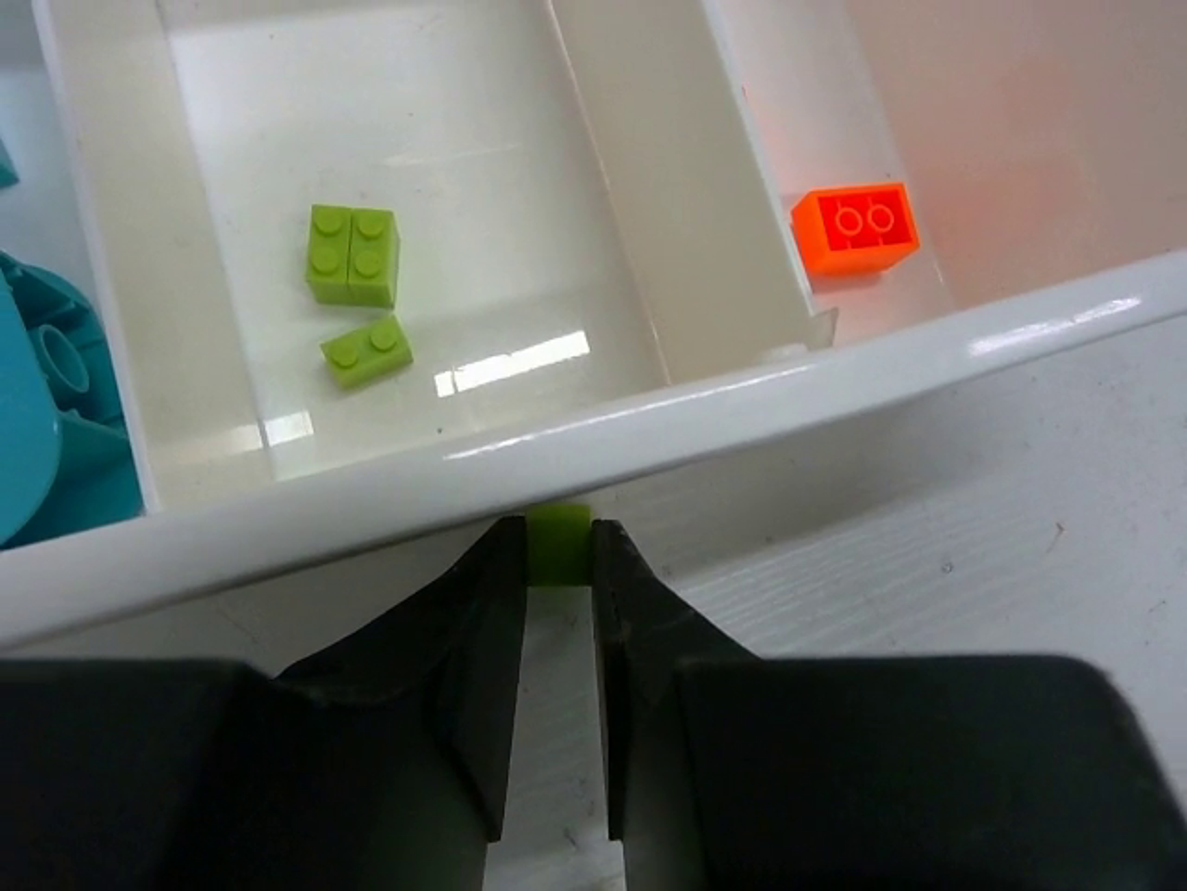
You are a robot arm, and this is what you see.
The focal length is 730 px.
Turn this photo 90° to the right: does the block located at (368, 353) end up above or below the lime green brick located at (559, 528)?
above
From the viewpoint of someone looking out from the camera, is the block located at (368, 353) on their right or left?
left
